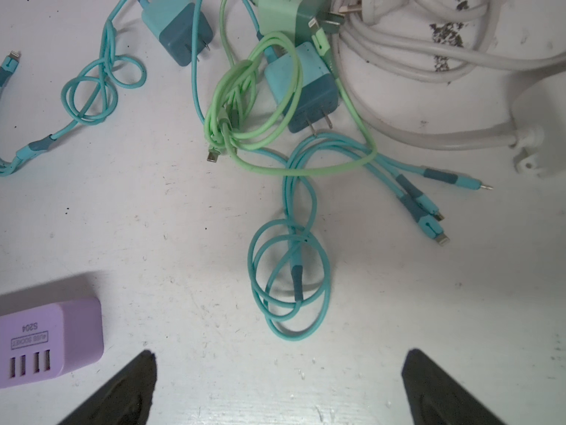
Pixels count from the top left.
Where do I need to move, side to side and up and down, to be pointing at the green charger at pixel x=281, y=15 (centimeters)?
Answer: 0.3 cm to the right, then 12.9 cm up
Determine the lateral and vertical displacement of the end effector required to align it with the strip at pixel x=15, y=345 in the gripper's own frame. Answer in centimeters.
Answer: 19.8 cm to the left, then 7.5 cm down
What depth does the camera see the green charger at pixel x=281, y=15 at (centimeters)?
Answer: 17.8 cm
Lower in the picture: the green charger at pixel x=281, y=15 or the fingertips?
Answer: the fingertips
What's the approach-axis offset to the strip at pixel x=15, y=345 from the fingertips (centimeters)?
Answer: 6.7 cm
